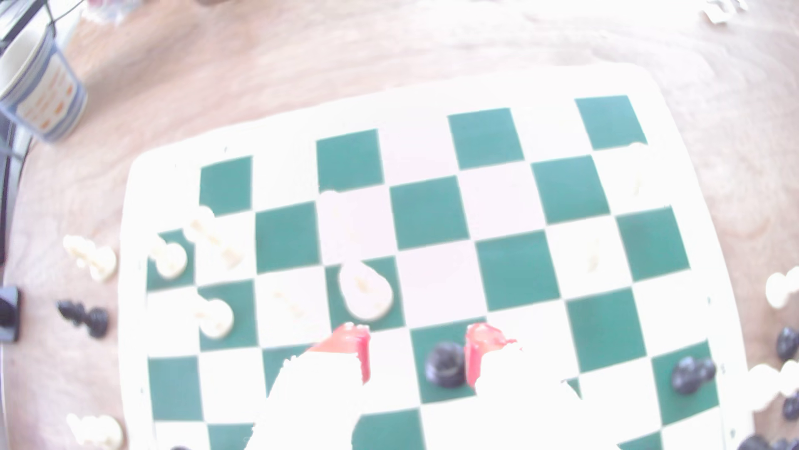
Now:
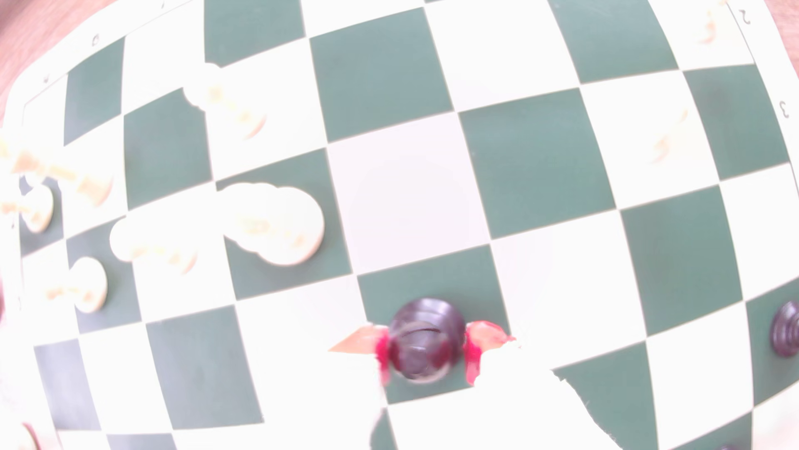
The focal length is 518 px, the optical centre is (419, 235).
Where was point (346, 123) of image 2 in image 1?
[407, 240]
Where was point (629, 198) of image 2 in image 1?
[570, 293]
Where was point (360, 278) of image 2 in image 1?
[411, 330]
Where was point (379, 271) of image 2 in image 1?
[422, 327]
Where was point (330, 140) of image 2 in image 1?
[398, 249]
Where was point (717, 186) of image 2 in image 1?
[630, 287]
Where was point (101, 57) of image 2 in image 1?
[231, 165]
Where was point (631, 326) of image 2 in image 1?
[569, 369]
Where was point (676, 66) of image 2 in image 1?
[609, 213]
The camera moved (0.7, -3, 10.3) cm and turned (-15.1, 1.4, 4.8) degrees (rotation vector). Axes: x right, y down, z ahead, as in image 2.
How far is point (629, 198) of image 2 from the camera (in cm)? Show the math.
Same point in image 1: (570, 293)
Lens distortion: too large to triangulate
Depth ≈ 13.3 cm
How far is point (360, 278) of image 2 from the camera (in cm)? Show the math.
Same point in image 1: (411, 330)
Lens distortion: small
Without the rotation = (411, 330) rotated by (15.1, -1.4, -4.8) degrees = (401, 193)
Disparity in y = 193 - 278 = -85 px
Pixels from centre = 193 - 235 = -42 px
Depth = (focal length · move down - pixels from centre · move ahead) / disparity = (518 · (-3) - (-42) · 10.3) / (-85) = (-1554 - (-432.6)) / (-85) = -1121.4 / (-85) = 13.2 cm
